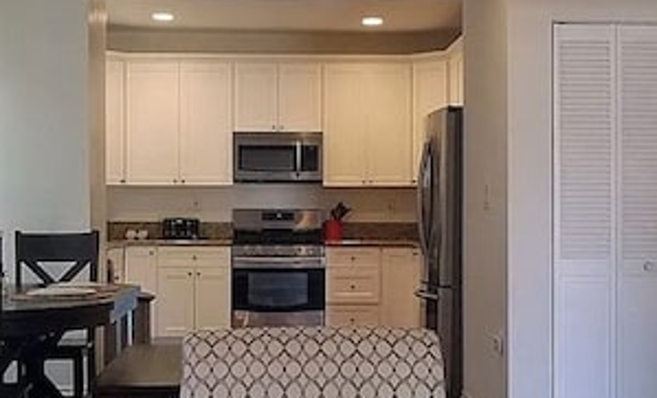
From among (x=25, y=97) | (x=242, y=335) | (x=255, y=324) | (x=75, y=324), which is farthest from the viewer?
(x=255, y=324)

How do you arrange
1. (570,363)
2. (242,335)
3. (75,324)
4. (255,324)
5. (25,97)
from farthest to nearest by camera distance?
(255,324)
(25,97)
(570,363)
(75,324)
(242,335)

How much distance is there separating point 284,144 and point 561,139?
3.85 meters

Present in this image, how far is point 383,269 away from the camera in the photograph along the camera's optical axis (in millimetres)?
8342

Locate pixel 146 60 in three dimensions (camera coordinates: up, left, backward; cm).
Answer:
(114, 150, -843)

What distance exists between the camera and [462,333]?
601 cm

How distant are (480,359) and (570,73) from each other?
1621 mm

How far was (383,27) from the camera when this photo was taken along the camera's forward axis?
329 inches

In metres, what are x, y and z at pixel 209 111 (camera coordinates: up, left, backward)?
(0.72, 0.98, -8.45)

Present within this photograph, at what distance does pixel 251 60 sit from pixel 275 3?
1.35 meters

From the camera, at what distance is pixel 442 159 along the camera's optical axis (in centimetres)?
606

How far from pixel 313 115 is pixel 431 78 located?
1022mm

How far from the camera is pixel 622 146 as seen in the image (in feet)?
16.1

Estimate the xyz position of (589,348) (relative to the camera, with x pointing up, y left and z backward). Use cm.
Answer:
(-71, -124, -489)

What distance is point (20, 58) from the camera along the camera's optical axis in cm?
617

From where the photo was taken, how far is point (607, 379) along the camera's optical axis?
16.1 feet

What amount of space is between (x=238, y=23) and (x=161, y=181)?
56.5 inches

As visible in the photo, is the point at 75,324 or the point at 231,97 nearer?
the point at 75,324

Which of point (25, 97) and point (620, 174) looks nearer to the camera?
point (620, 174)

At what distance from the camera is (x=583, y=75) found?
16.0 ft

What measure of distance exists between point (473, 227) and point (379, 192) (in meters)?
3.21

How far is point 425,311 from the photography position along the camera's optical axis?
655 cm

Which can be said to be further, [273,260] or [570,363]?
[273,260]
